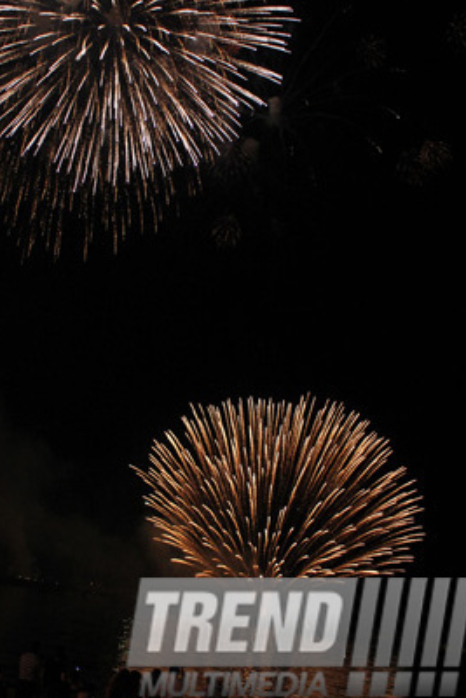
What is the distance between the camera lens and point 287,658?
6364 centimetres

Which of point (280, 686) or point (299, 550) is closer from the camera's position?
point (299, 550)

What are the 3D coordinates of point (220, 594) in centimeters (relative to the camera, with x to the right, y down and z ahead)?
(-62, 1214, 4745)

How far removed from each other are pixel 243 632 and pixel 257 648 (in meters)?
19.1

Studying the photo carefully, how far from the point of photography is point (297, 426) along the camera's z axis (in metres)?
33.2

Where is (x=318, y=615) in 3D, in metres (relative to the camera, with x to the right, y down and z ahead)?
(6.64, 20.83, 75.49)

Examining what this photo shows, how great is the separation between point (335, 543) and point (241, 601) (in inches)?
555

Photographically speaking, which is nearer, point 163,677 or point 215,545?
point 163,677

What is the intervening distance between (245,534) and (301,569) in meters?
3.03

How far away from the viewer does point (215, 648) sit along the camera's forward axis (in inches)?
2484

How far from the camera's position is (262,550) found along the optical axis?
112ft

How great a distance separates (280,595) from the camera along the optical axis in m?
47.0

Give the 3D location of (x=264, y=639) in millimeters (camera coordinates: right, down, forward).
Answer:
(1807, 16973, 56201)

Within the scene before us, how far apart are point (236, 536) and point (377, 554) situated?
16.2 feet

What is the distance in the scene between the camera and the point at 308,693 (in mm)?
53228

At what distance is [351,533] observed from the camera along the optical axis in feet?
112

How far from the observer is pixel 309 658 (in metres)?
80.8

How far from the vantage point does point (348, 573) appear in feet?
108

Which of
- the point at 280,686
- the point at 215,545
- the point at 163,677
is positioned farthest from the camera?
the point at 280,686

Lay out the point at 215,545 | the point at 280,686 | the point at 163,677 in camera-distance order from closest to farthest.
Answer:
the point at 163,677
the point at 215,545
the point at 280,686

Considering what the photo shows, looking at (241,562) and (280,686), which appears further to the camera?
(280,686)

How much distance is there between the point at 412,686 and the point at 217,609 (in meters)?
31.0

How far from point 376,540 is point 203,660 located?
79.1ft
